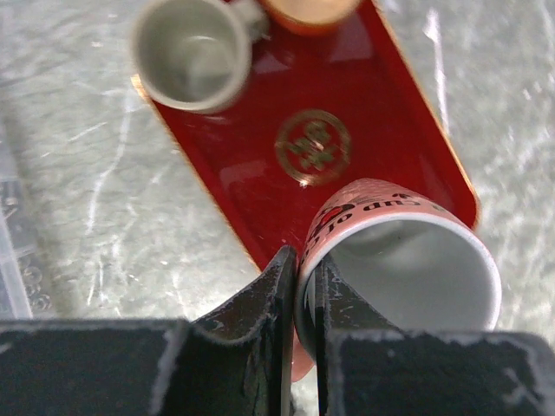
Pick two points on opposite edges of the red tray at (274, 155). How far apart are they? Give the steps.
Real size ≈ 16.9 cm
Edges: (219, 206), (423, 98)
Apparent size = √((423 - 219)² + (206 - 98)²) = 231 px
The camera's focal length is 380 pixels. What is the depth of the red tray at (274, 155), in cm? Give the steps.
Distance = focal length × real size / apparent size = 380 × 16.9 / 231 = 27.8 cm
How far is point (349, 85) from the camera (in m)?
0.277
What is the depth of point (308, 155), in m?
0.280
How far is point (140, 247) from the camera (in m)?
0.279
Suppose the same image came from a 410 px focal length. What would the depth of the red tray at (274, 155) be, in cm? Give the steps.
Distance = focal length × real size / apparent size = 410 × 16.9 / 231 = 30.0 cm
